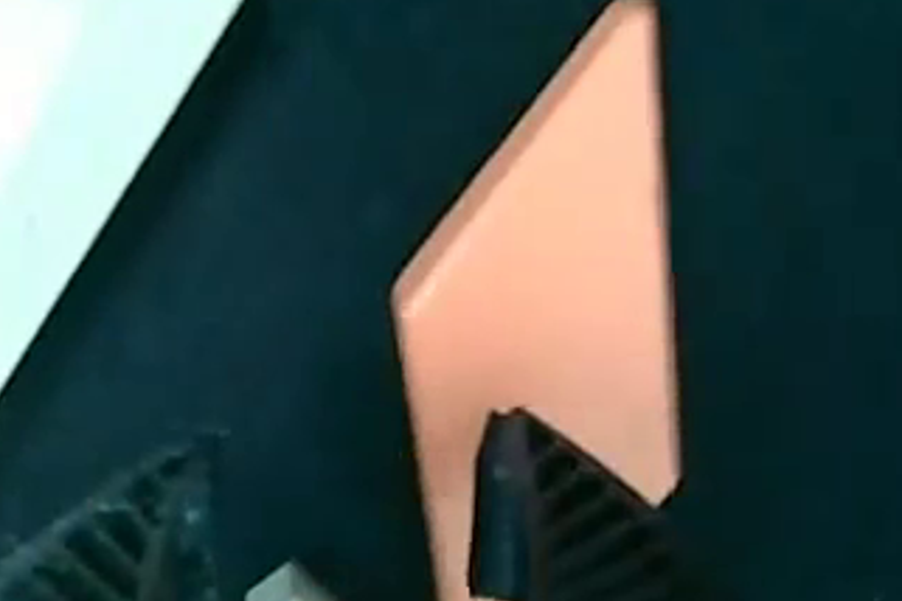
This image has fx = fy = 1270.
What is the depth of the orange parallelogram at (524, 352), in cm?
13.4
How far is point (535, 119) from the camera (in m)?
0.12
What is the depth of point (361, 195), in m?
0.13
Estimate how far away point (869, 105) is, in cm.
12.7
